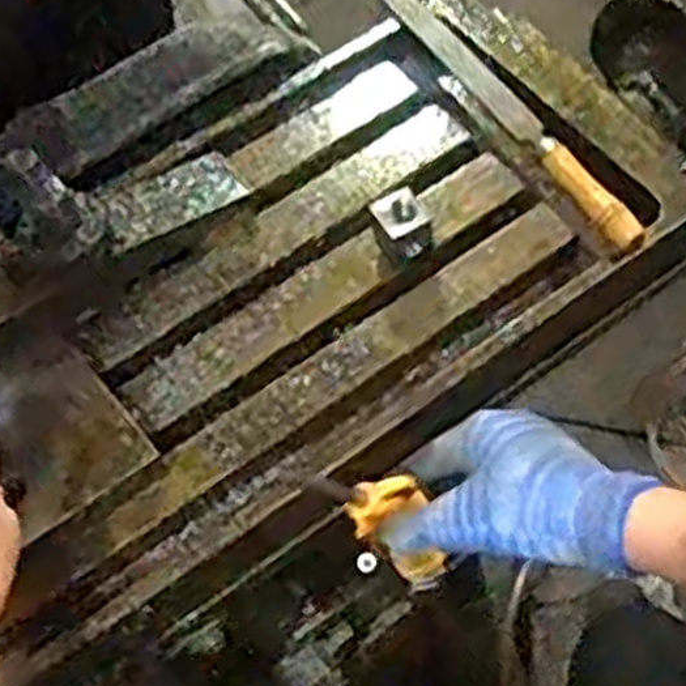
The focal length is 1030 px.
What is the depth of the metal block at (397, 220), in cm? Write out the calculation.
Endpoints: (386, 194), (419, 257)
Actual span ≈ 4.0 cm
Span in pixels = √((419 − 386)² + (257 − 194)²) = 71 px
Depth = focal length × actual span / span in pixels = 1030 × 4.0 / 71 = 58.0 cm
